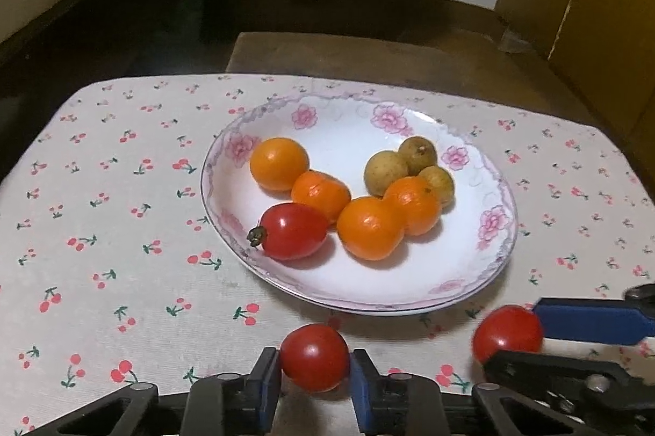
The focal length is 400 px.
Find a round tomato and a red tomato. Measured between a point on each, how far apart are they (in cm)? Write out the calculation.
Round tomato: at (290, 231), depth ≈ 19.6 cm
Red tomato: at (314, 354), depth ≈ 14.8 cm
Offset across the image ≈ 5.2 cm
Depth offset = 19.6 - 14.8 = 4.8 cm
Straight-line distance = √(offset across the image² + depth offset²) = √(5.2² + 4.8²) = 7.1 cm
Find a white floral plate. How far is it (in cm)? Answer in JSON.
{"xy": [436, 269], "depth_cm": 22.1}
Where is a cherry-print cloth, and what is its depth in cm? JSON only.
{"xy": [93, 276], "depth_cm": 20.2}
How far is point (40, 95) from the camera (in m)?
0.312
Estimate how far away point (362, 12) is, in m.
0.901
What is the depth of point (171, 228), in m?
0.230
